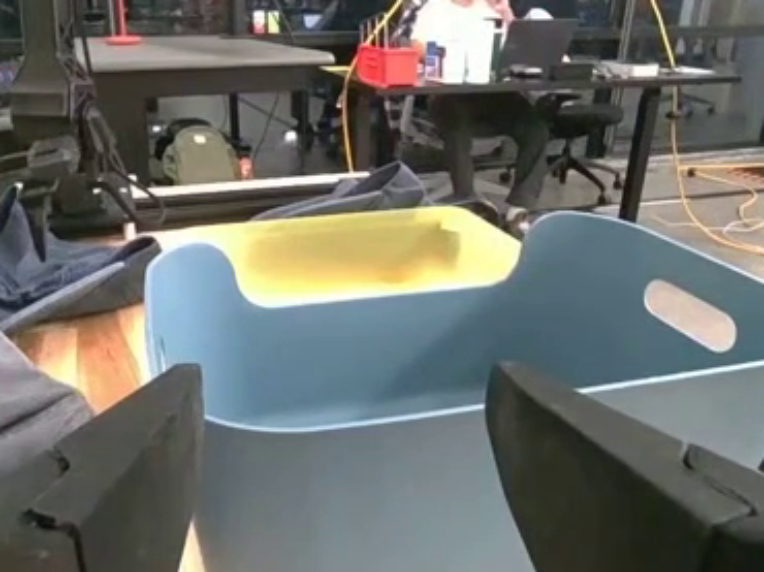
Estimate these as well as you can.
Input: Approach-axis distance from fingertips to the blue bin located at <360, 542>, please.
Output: 8.7 cm or so.
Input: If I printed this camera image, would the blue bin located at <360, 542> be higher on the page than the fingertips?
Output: No.
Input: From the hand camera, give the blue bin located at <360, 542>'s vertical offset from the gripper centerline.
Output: 11.2 cm down.
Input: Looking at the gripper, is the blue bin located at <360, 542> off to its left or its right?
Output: Looks like right.
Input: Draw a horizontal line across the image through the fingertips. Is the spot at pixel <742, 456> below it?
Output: Yes.
